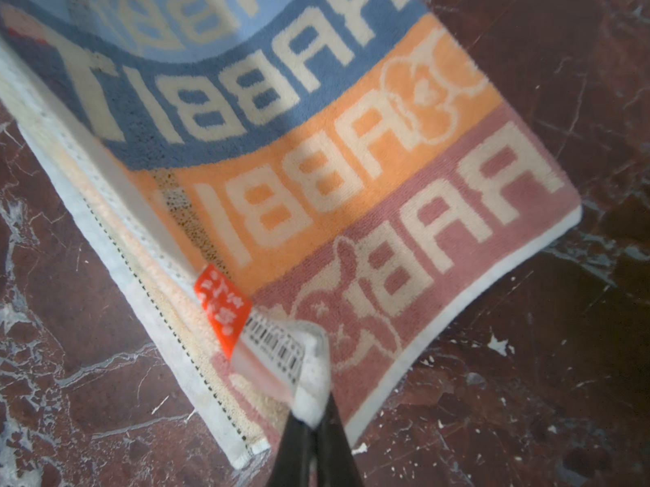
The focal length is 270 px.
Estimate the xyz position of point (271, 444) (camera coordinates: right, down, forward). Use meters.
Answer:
(-0.031, 0.110, 0.158)

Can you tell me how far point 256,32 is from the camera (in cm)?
16.5

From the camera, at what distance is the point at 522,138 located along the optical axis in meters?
0.158

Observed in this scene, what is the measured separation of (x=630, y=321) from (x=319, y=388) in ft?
0.636

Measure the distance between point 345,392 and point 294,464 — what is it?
0.089 m

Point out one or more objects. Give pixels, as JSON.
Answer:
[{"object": "orange tag", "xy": [220, 311]}]

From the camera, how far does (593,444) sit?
0.535 feet

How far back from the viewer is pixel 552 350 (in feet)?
0.544

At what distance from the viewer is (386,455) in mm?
165

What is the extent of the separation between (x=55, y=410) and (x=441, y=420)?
24.6cm

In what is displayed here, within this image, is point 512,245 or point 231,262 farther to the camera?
point 512,245

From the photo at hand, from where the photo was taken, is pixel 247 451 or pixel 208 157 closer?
pixel 208 157

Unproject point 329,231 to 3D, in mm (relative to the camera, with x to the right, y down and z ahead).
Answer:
(2, -6, 156)

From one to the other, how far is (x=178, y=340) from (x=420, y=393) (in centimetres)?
15.2

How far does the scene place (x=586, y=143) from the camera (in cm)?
17.1

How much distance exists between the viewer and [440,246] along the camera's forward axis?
160 millimetres

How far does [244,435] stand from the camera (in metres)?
0.165
